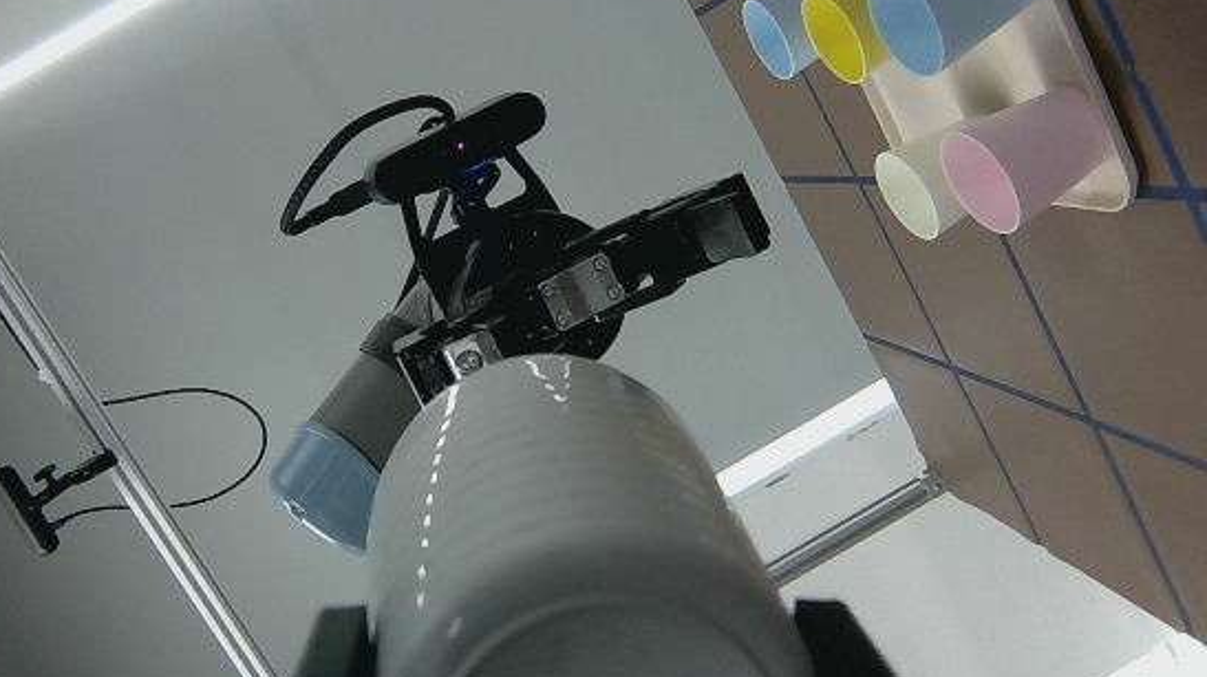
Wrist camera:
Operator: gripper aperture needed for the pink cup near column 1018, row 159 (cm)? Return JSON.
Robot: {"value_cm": 6.7}
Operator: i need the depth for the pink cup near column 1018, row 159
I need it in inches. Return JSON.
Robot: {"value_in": 25.2}
